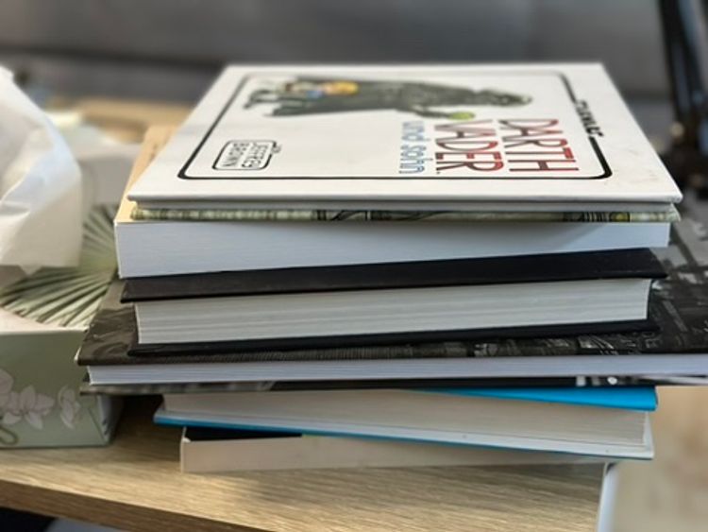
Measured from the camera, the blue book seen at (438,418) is 461 mm away.
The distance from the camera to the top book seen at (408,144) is 476 mm.
